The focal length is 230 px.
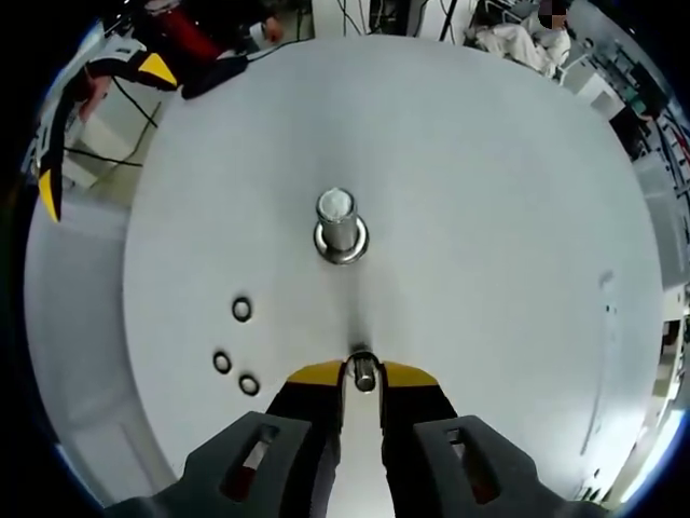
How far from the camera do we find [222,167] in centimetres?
18.1

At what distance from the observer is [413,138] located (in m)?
0.18

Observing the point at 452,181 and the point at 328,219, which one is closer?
the point at 328,219

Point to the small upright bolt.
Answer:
[363, 372]

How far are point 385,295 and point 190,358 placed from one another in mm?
176

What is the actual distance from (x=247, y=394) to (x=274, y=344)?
5.2 cm

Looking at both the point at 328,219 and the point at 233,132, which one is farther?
the point at 233,132

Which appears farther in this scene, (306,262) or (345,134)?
(345,134)

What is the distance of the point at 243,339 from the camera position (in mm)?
153

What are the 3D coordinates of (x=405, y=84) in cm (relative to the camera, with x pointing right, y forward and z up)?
(6.1, 20.2, 20.9)

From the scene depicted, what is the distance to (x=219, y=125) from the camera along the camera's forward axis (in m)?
0.19

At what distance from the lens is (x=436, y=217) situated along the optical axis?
170mm

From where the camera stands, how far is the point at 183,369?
0.482ft

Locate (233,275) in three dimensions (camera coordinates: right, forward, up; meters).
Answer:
(-0.094, 0.162, -0.009)

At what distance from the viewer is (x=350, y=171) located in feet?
0.58

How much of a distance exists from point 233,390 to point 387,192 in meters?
0.20

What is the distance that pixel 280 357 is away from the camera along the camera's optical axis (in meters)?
0.15

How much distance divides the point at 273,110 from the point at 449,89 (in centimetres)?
21.1
